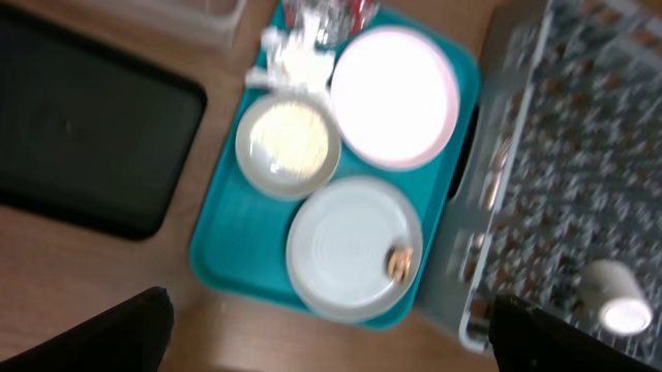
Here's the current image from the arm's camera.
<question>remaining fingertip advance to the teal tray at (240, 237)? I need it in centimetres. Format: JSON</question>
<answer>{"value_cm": 27.4}</answer>
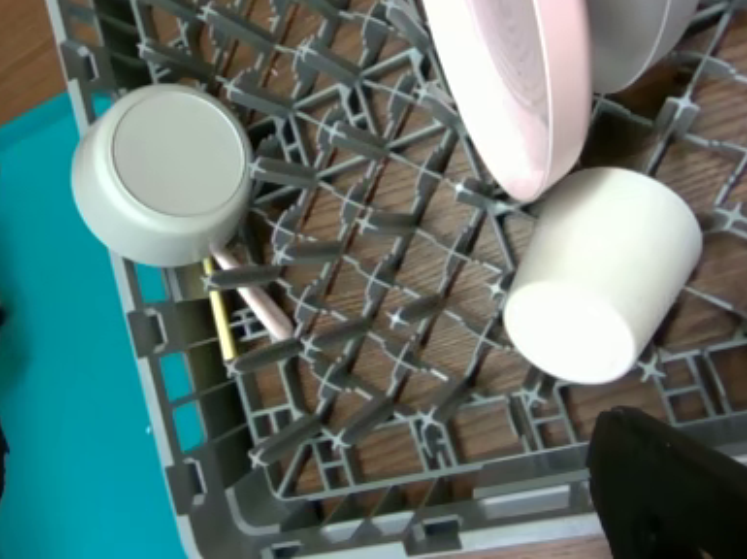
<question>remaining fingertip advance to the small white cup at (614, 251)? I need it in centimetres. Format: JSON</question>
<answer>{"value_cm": 16.7}</answer>
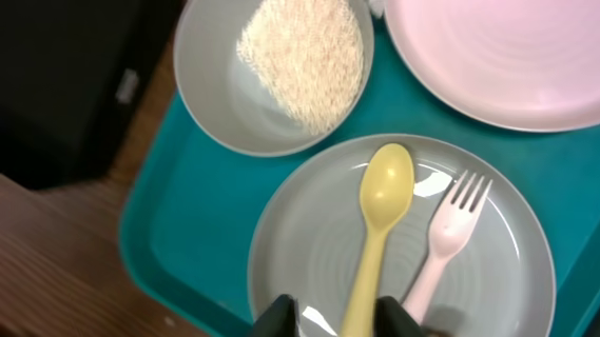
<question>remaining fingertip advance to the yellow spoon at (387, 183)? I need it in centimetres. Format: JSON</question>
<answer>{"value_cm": 12.8}</answer>
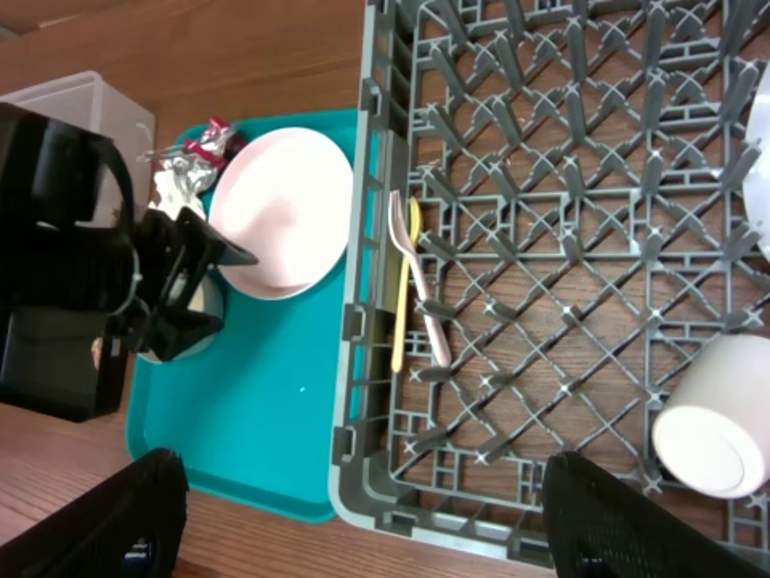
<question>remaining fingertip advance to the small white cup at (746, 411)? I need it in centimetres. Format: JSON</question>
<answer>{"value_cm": 15.6}</answer>
